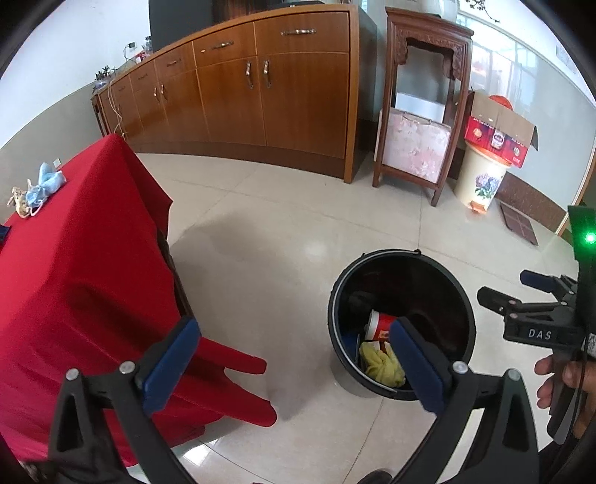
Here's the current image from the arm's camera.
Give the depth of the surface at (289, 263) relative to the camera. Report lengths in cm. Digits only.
66.2
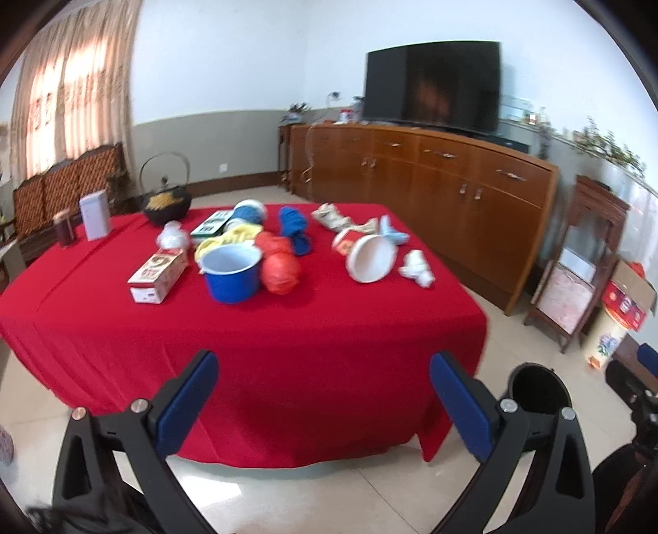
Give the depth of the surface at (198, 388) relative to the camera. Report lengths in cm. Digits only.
8.6
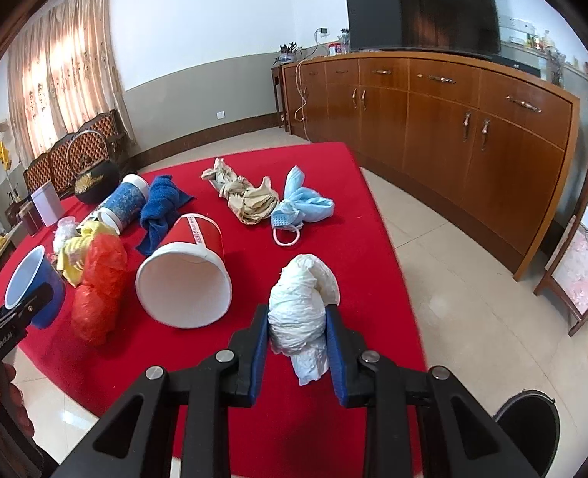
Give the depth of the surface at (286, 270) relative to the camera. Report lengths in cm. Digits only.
11.8
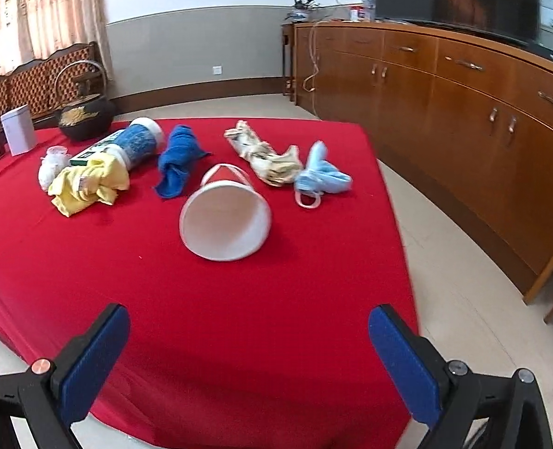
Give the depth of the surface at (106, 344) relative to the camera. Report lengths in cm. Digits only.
8.0
